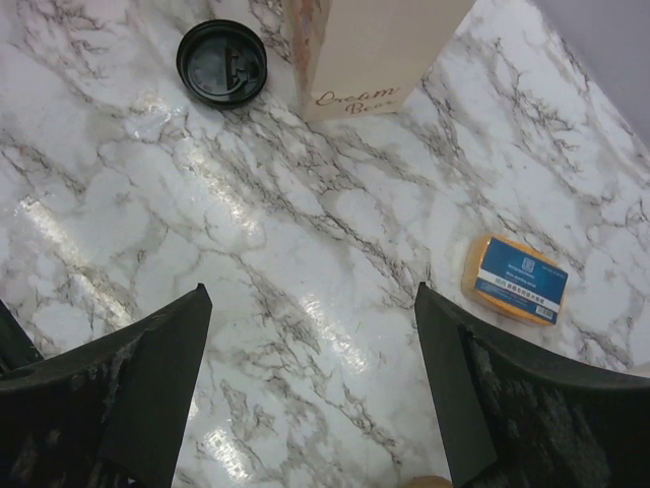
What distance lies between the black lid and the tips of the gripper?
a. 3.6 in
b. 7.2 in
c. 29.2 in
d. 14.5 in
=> d. 14.5 in
